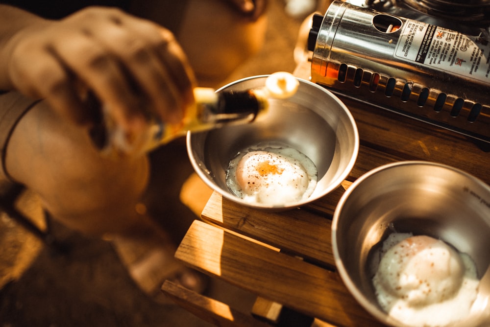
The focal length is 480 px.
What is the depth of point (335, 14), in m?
0.39
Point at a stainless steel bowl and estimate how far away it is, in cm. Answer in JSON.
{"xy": [285, 127], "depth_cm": 41.1}
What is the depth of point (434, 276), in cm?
31.5
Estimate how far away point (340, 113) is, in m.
0.37
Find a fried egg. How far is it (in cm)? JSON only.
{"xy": [272, 175], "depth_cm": 37.3}
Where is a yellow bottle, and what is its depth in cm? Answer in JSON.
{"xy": [200, 116], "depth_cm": 30.6}
